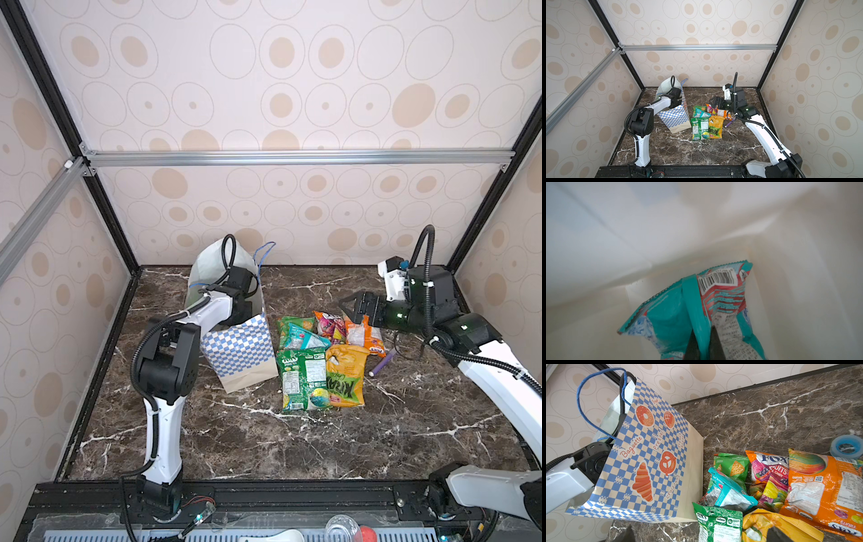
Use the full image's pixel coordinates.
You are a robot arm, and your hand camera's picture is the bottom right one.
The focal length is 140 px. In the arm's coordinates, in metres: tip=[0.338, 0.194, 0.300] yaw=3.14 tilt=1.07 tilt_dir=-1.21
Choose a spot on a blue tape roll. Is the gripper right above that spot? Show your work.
Blue tape roll: pixel (847, 446)
Spot straight below the gripper: (769, 534)
Offset right in the picture: about 0.185 m
Offset up in the picture: about 0.147 m
Picture right, in the arm's axes = (cos(yaw), sin(yaw)) = (cos(3.14), sin(3.14)) = (-1.000, 0.002)
Picture up, in the arm's axes = (-sin(yaw), cos(yaw)) = (-0.002, -1.000)
Move = offset right * picture right + offset up * picture up = 0.185 * (-1.000, 0.002) + 0.147 * (-0.002, -1.000) = (-0.185, -0.147) m
Goal = tip + move = (0.338, 0.194) + (-0.185, -0.147) = (0.153, 0.047) m
Length of the move = sqrt((-0.185)^2 + (-0.147)^2) = 0.236 m
Lined up (within 0.02 m)? 0.236 >= 0.02, so no
